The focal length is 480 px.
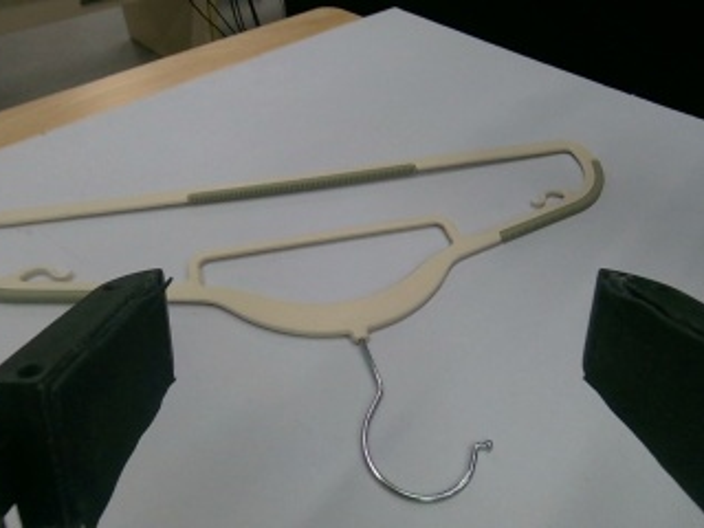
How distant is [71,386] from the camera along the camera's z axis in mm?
61

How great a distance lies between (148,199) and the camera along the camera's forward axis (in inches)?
11.26

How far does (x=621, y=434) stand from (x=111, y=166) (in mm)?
324

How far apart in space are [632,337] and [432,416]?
0.440 ft

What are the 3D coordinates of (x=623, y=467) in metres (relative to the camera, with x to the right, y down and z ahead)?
(0.109, 0.082, 0.197)

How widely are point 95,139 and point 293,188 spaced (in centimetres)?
15.3

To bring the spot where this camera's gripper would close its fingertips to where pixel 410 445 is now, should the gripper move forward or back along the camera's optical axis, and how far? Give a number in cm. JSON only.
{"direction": "forward", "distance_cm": 8.3}

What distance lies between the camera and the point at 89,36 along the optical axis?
1.845 metres

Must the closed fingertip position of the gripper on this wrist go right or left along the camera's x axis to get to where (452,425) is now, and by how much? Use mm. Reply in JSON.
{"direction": "right", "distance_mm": 38}

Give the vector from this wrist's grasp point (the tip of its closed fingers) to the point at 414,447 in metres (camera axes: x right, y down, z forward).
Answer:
(0.021, 0.068, 0.082)

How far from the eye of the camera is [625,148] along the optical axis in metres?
0.361

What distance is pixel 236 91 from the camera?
0.388 meters

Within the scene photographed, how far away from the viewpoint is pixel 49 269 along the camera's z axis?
0.804 feet

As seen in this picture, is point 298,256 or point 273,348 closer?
point 273,348

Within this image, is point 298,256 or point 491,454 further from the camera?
point 298,256

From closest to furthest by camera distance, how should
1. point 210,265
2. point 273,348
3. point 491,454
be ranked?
point 491,454 < point 273,348 < point 210,265

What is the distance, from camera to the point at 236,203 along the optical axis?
293 mm

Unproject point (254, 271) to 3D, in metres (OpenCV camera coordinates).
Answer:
(-0.053, 0.004, 0.255)

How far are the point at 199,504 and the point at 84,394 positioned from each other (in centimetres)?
13.3

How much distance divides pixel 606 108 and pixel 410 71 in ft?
0.543

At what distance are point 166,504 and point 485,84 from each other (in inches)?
15.48

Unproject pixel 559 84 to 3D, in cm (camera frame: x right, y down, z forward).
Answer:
(18.2, -15.7, 42.6)

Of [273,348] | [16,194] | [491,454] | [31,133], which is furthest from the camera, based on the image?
[31,133]

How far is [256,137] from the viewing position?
34.3cm

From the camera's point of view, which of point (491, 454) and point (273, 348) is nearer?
point (491, 454)

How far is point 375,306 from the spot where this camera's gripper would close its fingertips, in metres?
0.130

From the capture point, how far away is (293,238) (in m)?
0.272
